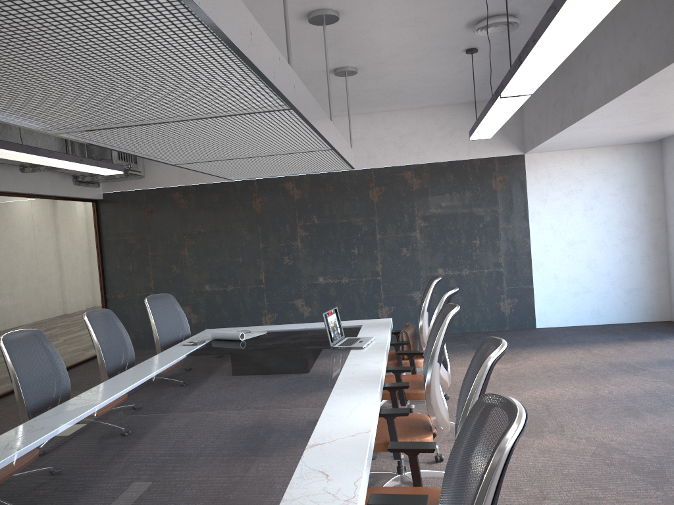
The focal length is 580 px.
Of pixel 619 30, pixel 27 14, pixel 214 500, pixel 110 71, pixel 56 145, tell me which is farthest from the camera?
pixel 56 145

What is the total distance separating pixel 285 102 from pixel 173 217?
6695 millimetres

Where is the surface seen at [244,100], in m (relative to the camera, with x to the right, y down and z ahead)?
(-0.45, -0.74, 2.82)

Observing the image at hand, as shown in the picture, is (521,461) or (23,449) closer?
(23,449)

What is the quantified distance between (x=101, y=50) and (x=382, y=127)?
274 inches

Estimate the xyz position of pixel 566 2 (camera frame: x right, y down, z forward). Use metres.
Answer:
(0.89, -0.98, 2.27)

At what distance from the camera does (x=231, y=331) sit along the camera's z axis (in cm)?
568

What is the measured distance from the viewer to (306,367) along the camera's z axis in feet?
12.9

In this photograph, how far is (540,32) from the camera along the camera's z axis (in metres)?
2.71

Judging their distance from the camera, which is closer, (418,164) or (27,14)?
(27,14)

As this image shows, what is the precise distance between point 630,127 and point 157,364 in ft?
18.2

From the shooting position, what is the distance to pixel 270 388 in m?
3.45

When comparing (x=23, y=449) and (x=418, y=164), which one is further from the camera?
(x=418, y=164)

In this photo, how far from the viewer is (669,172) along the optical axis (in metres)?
8.01

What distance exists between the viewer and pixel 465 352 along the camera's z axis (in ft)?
24.1

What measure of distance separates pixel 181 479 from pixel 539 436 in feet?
9.90

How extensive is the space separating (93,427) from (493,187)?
682cm

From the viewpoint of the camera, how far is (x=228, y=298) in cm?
908

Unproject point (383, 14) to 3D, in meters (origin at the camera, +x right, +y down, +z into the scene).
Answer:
(0.37, -1.91, 4.69)

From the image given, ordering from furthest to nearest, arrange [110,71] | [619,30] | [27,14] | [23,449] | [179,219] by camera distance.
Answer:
[179,219], [619,30], [23,449], [110,71], [27,14]

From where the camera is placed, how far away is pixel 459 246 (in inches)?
339

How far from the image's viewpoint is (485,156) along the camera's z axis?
8502 mm

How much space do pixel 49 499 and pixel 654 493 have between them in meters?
3.16
